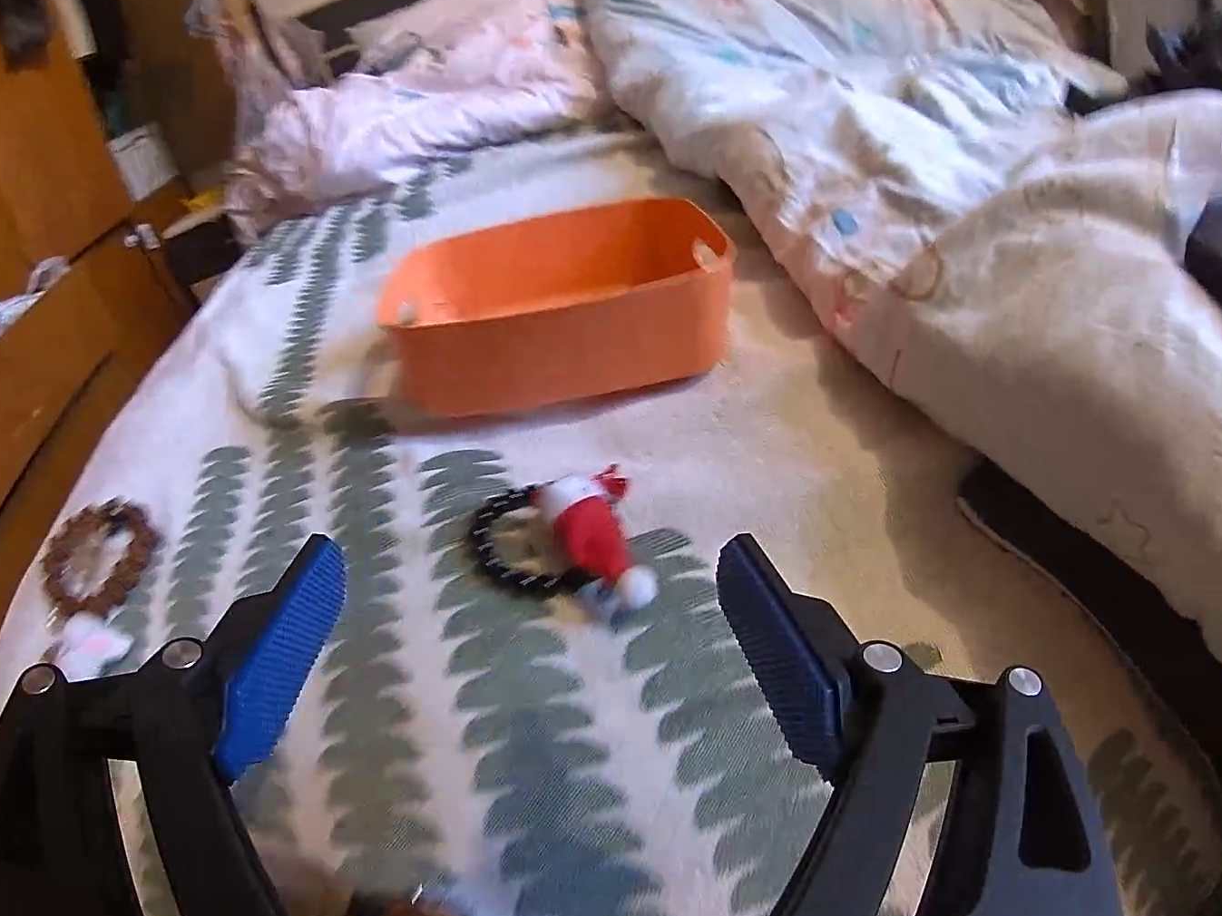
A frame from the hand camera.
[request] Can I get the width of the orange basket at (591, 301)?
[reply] 177 millimetres
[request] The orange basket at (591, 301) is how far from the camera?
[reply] 262 millimetres
